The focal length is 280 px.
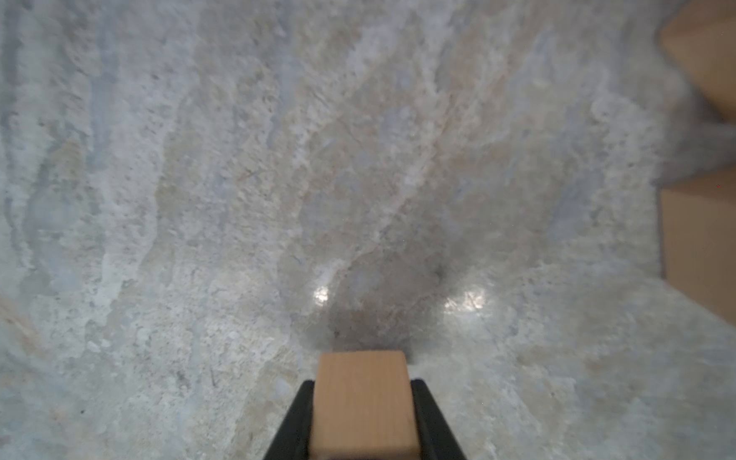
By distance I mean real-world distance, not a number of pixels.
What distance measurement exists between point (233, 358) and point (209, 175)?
71 millimetres

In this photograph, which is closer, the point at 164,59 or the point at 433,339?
the point at 164,59

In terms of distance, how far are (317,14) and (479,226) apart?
0.070 meters

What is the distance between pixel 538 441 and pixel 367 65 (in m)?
0.143

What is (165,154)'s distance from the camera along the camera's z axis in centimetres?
8.8

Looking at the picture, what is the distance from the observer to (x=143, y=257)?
102 millimetres

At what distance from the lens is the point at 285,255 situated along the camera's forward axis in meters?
0.096

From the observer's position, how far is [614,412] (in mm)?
103

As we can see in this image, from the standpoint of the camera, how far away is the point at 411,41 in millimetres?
71

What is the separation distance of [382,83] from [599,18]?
2.02 inches

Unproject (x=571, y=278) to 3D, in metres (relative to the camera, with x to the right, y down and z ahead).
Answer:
(0.063, 0.014, 0.088)

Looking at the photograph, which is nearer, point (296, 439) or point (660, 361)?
point (296, 439)

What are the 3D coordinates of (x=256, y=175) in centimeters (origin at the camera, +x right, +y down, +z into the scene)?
(-3.5, -1.6, 8.7)

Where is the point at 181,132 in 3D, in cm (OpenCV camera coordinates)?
(-5.7, -2.8, 8.5)

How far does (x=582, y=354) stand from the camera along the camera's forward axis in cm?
9.6

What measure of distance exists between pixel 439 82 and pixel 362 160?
0.028m

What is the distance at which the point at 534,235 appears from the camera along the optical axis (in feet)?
0.277

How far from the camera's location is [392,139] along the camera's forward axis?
80mm

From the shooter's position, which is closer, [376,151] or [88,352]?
[376,151]

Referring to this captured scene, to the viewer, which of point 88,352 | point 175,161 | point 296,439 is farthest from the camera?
point 88,352

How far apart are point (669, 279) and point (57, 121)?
19.3cm

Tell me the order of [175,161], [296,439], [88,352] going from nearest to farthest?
[296,439]
[175,161]
[88,352]

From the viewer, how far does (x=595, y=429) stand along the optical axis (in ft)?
0.350
